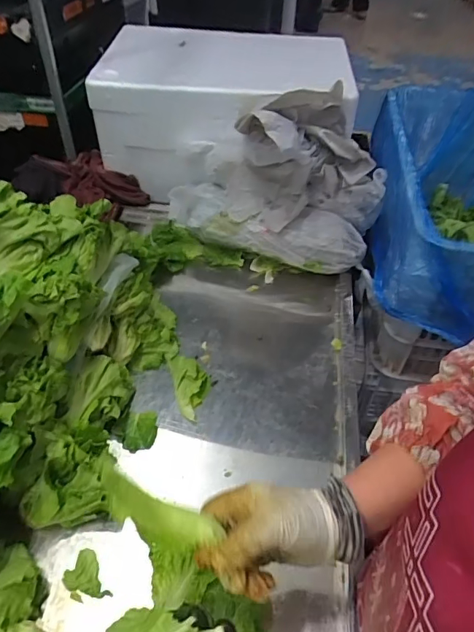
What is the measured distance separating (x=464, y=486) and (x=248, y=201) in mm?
577

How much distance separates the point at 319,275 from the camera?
2.547 feet

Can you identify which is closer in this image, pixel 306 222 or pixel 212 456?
pixel 212 456

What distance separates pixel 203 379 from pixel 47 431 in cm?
20.8

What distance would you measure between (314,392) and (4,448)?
384 mm

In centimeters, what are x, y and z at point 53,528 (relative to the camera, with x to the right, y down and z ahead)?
(-19.9, 23.0, 49.7)

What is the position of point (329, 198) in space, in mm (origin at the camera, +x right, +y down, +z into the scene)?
(155, -195, 762)

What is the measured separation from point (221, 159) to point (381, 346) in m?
0.457

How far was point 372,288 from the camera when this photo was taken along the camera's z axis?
787 mm

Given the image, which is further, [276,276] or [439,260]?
[276,276]

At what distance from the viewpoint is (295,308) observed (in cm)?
83.4

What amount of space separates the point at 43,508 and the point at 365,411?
68.5 cm

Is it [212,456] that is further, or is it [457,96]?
[457,96]

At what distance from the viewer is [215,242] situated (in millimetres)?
809

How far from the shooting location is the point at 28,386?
47.4 cm

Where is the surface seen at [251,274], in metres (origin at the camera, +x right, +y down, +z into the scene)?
(0.026, -0.073, 0.804)

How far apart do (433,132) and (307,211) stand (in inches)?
19.41

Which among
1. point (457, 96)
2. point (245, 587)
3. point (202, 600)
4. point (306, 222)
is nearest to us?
point (245, 587)

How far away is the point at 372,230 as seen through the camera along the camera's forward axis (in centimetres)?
84.2

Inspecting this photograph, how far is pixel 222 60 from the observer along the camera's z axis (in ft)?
3.414

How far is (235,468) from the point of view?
0.550 meters

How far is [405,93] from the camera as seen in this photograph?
3.266 ft

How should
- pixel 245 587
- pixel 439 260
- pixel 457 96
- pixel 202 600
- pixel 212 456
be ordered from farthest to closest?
1. pixel 457 96
2. pixel 439 260
3. pixel 212 456
4. pixel 202 600
5. pixel 245 587
